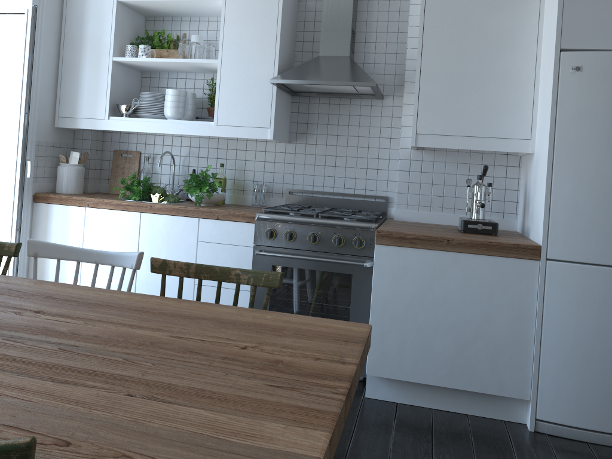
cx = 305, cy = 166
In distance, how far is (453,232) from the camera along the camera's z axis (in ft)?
9.20

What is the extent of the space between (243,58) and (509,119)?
1.63 metres

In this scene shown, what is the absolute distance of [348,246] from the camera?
288 centimetres

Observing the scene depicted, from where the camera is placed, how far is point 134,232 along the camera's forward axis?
334 centimetres

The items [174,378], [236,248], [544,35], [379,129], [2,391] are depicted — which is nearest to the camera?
[2,391]

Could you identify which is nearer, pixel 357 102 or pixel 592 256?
pixel 592 256

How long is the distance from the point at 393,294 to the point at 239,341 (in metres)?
1.46

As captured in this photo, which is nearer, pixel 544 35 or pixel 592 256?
pixel 592 256

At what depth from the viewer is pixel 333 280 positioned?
2902 millimetres

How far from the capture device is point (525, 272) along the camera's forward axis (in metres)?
2.51

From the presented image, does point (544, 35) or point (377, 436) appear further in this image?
point (544, 35)

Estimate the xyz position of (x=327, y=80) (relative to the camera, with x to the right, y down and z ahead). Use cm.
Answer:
(13, -50, 306)

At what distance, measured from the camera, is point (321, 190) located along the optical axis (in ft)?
11.8

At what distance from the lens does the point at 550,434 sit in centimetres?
246

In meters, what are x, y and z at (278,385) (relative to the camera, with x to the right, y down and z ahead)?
(-0.06, 0.45, 1.08)

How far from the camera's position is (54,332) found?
130 centimetres

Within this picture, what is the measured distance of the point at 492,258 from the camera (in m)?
2.54

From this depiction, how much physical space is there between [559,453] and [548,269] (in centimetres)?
79

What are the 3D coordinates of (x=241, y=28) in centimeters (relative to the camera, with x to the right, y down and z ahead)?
(-41, -88, 334)

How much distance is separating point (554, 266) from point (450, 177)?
3.05 ft

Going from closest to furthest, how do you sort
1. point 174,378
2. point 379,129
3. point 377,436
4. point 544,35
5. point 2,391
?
point 2,391, point 174,378, point 377,436, point 544,35, point 379,129

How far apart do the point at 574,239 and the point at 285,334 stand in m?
1.67

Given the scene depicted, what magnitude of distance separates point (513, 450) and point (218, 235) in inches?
74.5
